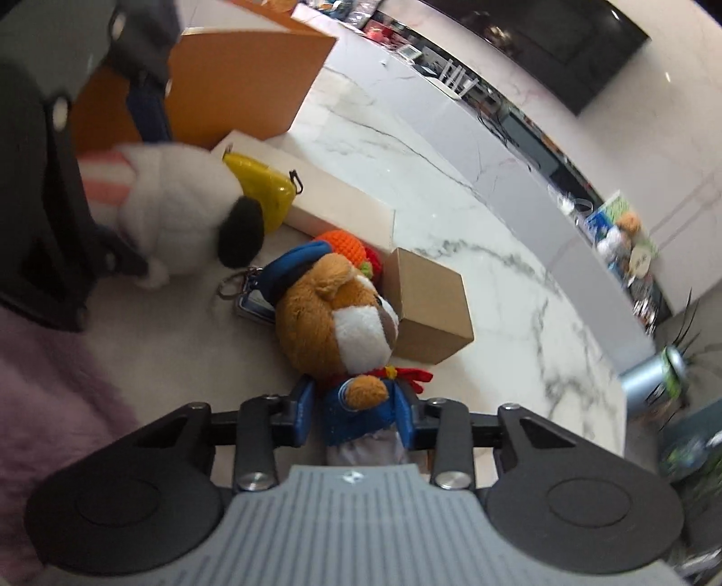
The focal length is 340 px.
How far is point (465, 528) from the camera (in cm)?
4.3
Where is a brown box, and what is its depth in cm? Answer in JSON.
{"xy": [427, 295], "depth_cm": 20.3}
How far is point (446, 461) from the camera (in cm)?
6.3
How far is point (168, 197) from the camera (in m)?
0.116
